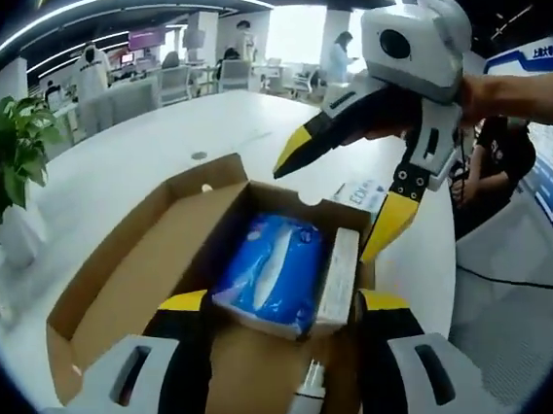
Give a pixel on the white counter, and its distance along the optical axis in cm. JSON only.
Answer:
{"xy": [133, 164], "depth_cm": 41.7}

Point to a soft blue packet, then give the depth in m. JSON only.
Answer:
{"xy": [272, 271], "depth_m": 0.190}

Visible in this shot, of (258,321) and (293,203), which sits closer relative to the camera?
(258,321)

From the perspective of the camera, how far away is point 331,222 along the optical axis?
0.792 feet

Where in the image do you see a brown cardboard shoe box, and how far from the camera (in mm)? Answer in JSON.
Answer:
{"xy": [133, 271], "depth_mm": 192}

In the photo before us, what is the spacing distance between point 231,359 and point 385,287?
0.716 feet

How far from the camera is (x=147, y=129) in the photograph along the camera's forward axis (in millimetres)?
591

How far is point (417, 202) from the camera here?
0.099 meters

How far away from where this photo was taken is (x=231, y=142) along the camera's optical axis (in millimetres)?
523

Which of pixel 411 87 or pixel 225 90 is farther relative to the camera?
pixel 225 90

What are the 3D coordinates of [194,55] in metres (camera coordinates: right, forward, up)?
(-1.584, 2.937, 2.890)

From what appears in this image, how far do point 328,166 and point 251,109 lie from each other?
49.2 cm

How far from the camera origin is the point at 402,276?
258 millimetres

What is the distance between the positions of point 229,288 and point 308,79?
4.263 metres

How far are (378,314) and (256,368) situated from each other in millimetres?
158

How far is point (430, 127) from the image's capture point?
101mm

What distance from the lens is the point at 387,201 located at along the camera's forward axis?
0.108 m

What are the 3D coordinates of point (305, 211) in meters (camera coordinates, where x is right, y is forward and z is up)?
(0.034, 0.247, -0.005)

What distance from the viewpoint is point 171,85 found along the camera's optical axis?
2.026 metres

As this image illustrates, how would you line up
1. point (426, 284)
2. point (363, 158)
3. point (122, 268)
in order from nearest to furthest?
point (122, 268), point (426, 284), point (363, 158)
